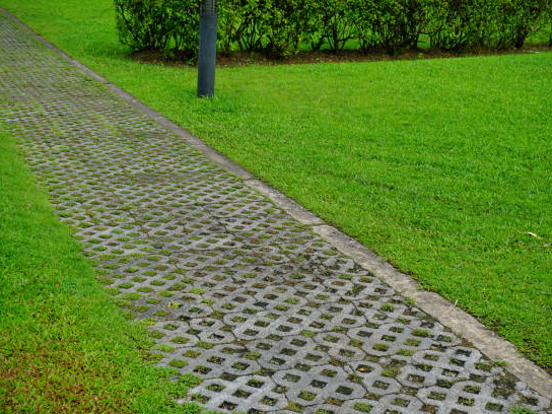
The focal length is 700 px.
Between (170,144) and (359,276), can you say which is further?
(170,144)

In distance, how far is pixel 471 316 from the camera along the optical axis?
185 inches

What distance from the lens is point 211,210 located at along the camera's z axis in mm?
6575

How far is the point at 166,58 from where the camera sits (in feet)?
49.2

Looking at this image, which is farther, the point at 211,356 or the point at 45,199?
the point at 45,199

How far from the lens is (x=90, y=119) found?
32.8 feet

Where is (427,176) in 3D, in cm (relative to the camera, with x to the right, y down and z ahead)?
(165, -34, 762)

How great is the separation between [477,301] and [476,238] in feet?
3.92

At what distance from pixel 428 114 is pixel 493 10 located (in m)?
7.60

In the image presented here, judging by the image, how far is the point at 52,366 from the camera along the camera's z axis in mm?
3909

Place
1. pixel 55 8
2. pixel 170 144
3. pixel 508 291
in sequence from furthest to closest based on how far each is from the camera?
pixel 55 8 → pixel 170 144 → pixel 508 291

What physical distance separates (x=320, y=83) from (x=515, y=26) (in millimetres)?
7157

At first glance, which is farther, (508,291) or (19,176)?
(19,176)

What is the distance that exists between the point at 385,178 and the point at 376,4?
930cm

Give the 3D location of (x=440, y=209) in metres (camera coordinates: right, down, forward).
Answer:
(1.56, 0.02, 6.61)

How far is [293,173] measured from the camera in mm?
7681

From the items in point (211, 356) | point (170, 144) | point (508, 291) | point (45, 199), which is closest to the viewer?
point (211, 356)

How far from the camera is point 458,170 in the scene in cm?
778

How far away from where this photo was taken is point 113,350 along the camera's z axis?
4.10 m

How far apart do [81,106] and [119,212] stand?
486 centimetres

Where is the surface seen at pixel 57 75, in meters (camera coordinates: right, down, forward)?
(-4.05, -2.43, 13.07)

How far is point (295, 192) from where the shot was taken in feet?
23.1

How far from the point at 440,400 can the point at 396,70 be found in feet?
36.5
